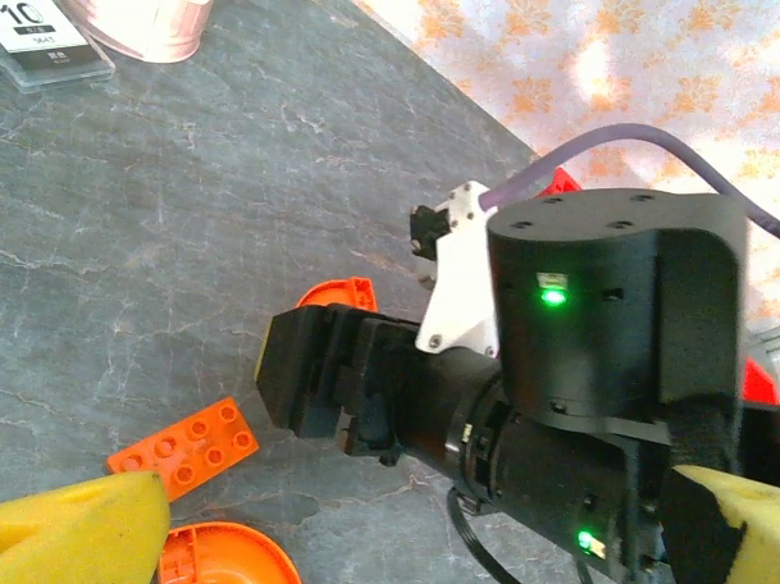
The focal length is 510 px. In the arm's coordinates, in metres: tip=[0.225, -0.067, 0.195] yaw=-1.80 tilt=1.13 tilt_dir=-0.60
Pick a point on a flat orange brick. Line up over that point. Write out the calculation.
Flat orange brick: pixel (186, 448)
Going straight down, the gripper lands at: (167, 563)
Gap right in the picture: about -0.002 m
Gap up in the picture: about 0.050 m
Picture right, in the arm's axes = (cos(yaw), sin(yaw)) = (cos(-1.80), sin(-1.80)) = (-0.227, -0.974)
Picture up, in the arm's axes = (-sin(yaw), cos(yaw)) = (0.974, -0.227)
Move = gap right * picture right + gap up * picture up = -0.002 * (-0.227, -0.974) + 0.050 * (0.974, -0.227) = (0.049, -0.009) m
Goal = tip + move = (0.225, -0.067) + (0.049, -0.009) = (0.274, -0.076) m
Length of the move = sqrt(0.049^2 + (-0.009)^2) = 0.050 m
Already lined up (within 0.02 m)? 0.050 >= 0.02, so no
